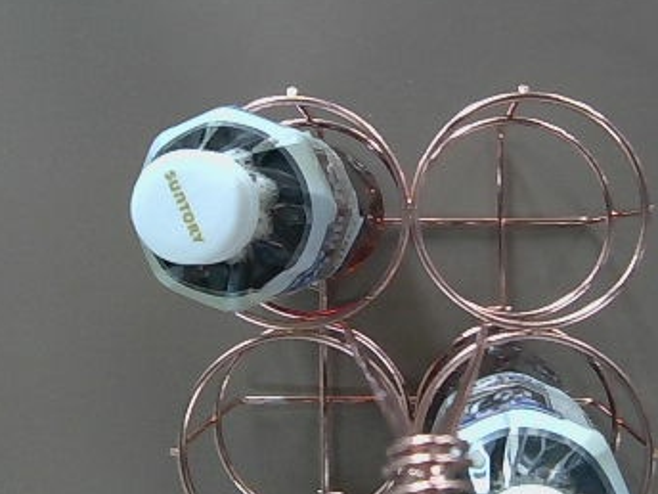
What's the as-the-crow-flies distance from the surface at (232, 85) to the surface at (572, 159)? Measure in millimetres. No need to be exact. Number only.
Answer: 174
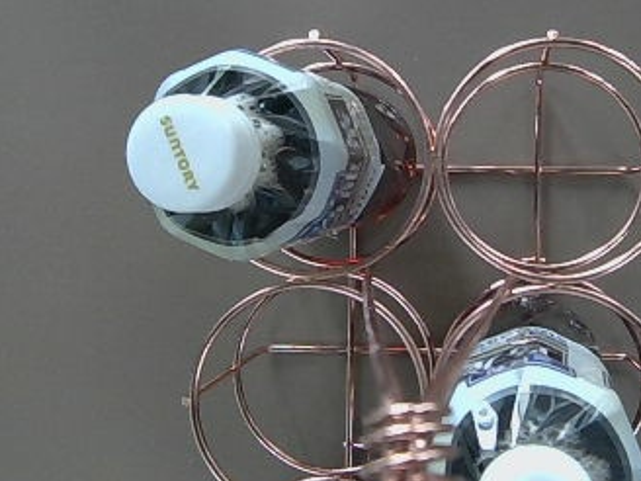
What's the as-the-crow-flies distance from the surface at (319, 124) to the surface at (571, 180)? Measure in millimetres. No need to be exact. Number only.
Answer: 200
